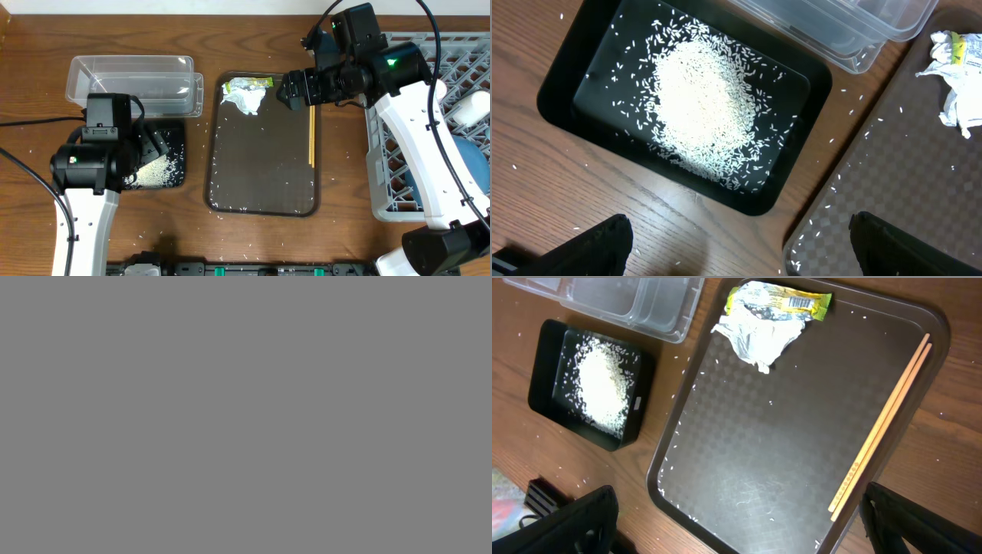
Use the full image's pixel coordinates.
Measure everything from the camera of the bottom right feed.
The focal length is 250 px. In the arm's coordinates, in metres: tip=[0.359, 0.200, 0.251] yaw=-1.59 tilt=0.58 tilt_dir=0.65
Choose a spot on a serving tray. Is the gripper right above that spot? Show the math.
Serving tray: pixel (760, 447)
Where the gripper would land: (807, 444)
Error right in the image ≈ -0.067 m
Error up in the image ≈ -0.006 m
Image right, in the arm's axes = (cos(yaw), sin(yaw)) = (cos(-1.59), sin(-1.59)) = (-0.019, -1.000)
Image up, in the arm's axes = (-sin(yaw), cos(yaw)) = (1.000, -0.019)
Move = error right × image right + error up × image up = -0.067 × (-0.019, -1.000) + (-0.006) × (1.000, -0.019) = (-0.005, 0.067) m
Goal = tip + move = (0.359, 0.200) + (-0.005, 0.067) = (0.354, 0.267) m
Length of the move = √((-0.005)² + 0.067²) = 0.067 m
Lined up (within 0.02 m)? 0.067 ≥ 0.02, so no
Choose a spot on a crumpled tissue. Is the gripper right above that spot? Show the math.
Crumpled tissue: pixel (760, 335)
Where the gripper would land: (807, 444)
Error right in the image ≈ -0.060 m
Error up in the image ≈ 0.147 m
Image right, in the arm's axes = (cos(yaw), sin(yaw)) = (cos(-1.59), sin(-1.59)) = (-0.019, -1.000)
Image up, in the arm's axes = (-sin(yaw), cos(yaw)) = (1.000, -0.019)
Move = error right × image right + error up × image up = -0.060 × (-0.019, -1.000) + 0.147 × (1.000, -0.019) = (0.148, 0.057) m
Goal = tip + move = (0.359, 0.200) + (0.148, 0.057) = (0.507, 0.257) m
Length of the move = √(0.148² + 0.057²) = 0.159 m
Lined up (within 0.02 m)? 0.159 ≥ 0.02, so no
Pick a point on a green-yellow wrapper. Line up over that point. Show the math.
Green-yellow wrapper: pixel (779, 297)
Where the gripper would land: (807, 444)
Error right in the image ≈ -0.031 m
Error up in the image ≈ 0.187 m
Image right, in the arm's axes = (cos(yaw), sin(yaw)) = (cos(-1.59), sin(-1.59)) = (-0.019, -1.000)
Image up, in the arm's axes = (-sin(yaw), cos(yaw)) = (1.000, -0.019)
Move = error right × image right + error up × image up = -0.031 × (-0.019, -1.000) + 0.187 × (1.000, -0.019) = (0.188, 0.027) m
Goal = tip + move = (0.359, 0.200) + (0.188, 0.027) = (0.547, 0.227) m
Length of the move = √(0.188² + 0.027²) = 0.190 m
Lined up to begin with (within 0.02 m)? 0.190 ≥ 0.02, so no
